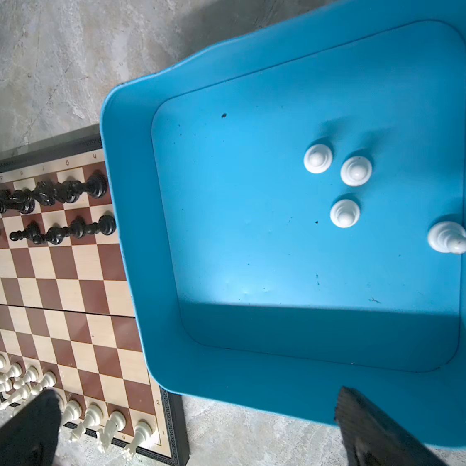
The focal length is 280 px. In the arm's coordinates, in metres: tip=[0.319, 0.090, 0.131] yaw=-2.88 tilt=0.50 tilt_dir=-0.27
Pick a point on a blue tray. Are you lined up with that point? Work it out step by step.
Blue tray: pixel (289, 306)
Spot straight below the gripper: (265, 283)
Error right in the image ≈ 0.017 m
Error up in the image ≈ -0.014 m
Image right, in the arm's axes = (cos(yaw), sin(yaw)) = (cos(-2.88), sin(-2.88)) = (-0.966, -0.259)
Image up, in the arm's axes = (-sin(yaw), cos(yaw)) = (0.259, -0.966)
Move = error right * image right + error up * image up = 0.017 * (-0.966, -0.259) + (-0.014) * (0.259, -0.966) = (-0.020, 0.009) m
New position = tip + move = (0.319, 0.090) + (-0.020, 0.009) = (0.299, 0.099) m
Distance to move = sqrt((-0.020)^2 + 0.009^2) = 0.022 m
Lined up (within 0.02 m)? 0.022 >= 0.02, so no
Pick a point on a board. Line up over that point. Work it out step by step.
Board: pixel (51, 299)
Spot straight below the gripper: (265, 283)
Error right in the image ≈ -0.213 m
Error up in the image ≈ -0.044 m
Image right, in the arm's axes = (cos(yaw), sin(yaw)) = (cos(-2.88), sin(-2.88)) = (-0.966, -0.259)
Image up, in the arm's axes = (-sin(yaw), cos(yaw)) = (0.259, -0.966)
Move = error right * image right + error up * image up = -0.213 * (-0.966, -0.259) + (-0.044) * (0.259, -0.966) = (0.194, 0.098) m
New position = tip + move = (0.319, 0.090) + (0.194, 0.098) = (0.513, 0.188) m
Distance to move = sqrt(0.194^2 + 0.098^2) = 0.217 m
Lined up before moving (within 0.02 m)? 0.217 >= 0.02, so no
